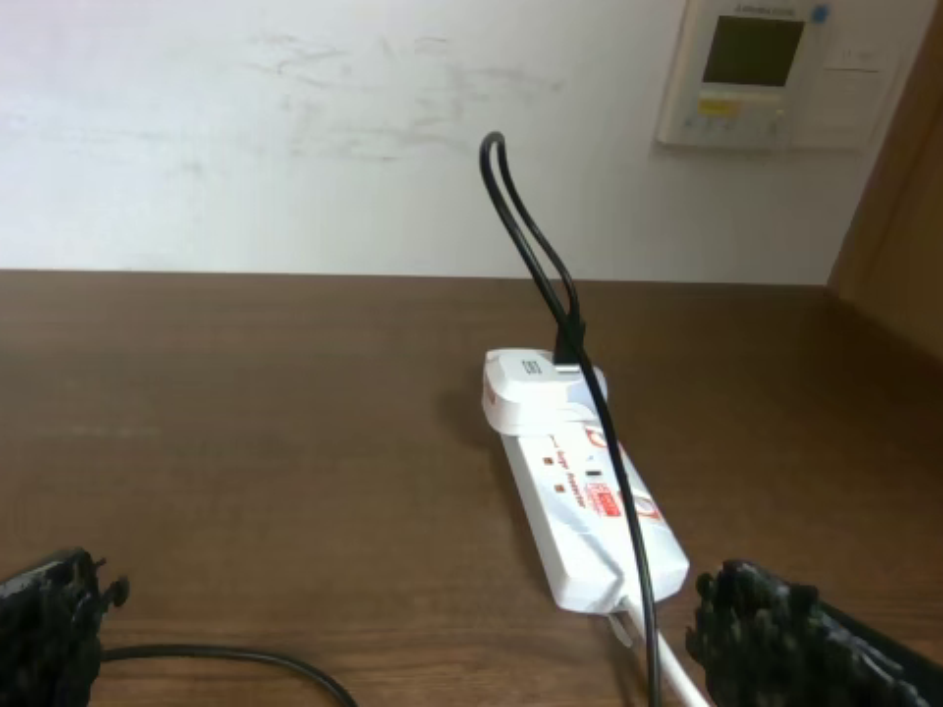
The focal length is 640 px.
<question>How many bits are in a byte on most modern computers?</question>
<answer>Eight bits</answer>
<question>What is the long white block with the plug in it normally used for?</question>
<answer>Supplying power to plugged-in devices</answer>
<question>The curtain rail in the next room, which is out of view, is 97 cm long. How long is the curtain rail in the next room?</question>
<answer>The curtain rail is 97 cm long.</answer>
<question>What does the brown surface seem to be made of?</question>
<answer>It seems to be made of wood or a wood-look laminate.</answer>
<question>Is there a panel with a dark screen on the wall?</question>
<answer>Yes, there is.</answer>
<question>After a 300 mm push forward along its pointing axis, is the end effector still shy of the socket at (584, 482)?</question>
<answer>No</answer>
<question>Please report the left/right offset of the socket at (584, 482) from the gripper. (in mm)</question>
<answer>From here, 92 mm to the right.</answer>
